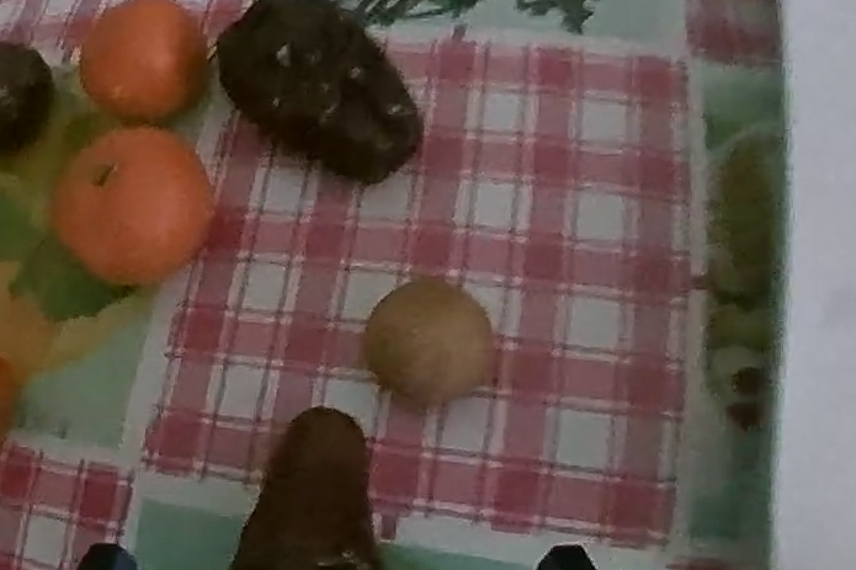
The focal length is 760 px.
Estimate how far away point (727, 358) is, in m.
0.155
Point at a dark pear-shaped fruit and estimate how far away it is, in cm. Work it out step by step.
Location: (312, 565)
Endpoints: (231, 562), (376, 536)
Apparent size = √((376 − 231)² + (562 − 536)²) = 147 px
Actual size ≈ 2.9 cm
Distance = focal length × actual size / apparent size = 760 × 2.9 / 147 = 15.0 cm
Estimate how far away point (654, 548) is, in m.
0.150
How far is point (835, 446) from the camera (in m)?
0.142
